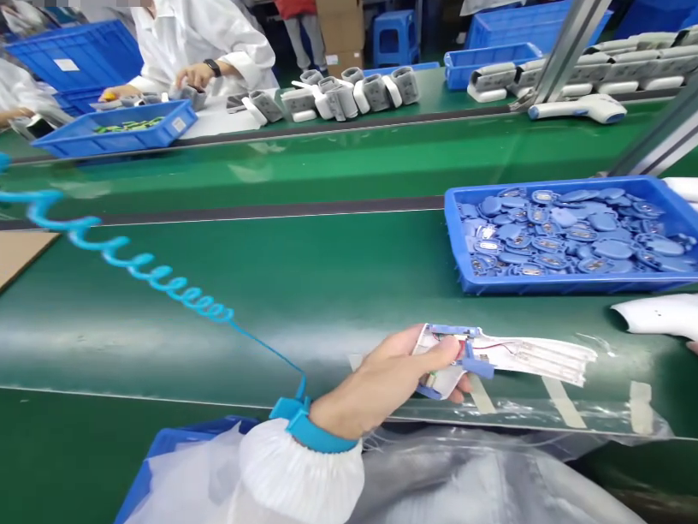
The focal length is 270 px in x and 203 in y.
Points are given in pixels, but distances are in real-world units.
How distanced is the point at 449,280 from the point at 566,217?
0.168 metres

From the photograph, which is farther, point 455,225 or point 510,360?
point 455,225

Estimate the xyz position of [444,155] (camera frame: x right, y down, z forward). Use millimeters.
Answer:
(294, -434, 788)

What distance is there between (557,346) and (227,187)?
5.597 ft

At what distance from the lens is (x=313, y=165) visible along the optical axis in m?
1.269

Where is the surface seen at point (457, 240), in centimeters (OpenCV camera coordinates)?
(12.6, -3.3, 30.4)

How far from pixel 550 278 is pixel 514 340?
93 millimetres

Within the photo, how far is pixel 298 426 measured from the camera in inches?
8.68

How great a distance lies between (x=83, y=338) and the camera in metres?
0.410

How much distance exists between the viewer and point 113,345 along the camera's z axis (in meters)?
0.396

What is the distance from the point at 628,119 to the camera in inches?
17.81

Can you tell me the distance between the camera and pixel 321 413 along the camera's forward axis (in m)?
0.221

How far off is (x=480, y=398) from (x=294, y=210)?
1.518 ft

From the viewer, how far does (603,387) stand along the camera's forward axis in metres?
0.260

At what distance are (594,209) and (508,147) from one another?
0.479 m

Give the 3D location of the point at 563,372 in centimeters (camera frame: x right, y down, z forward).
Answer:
(18.4, 12.5, 22.9)

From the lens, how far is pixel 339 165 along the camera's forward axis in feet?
3.965

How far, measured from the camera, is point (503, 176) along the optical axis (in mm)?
753

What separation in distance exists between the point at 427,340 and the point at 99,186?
197.8 centimetres
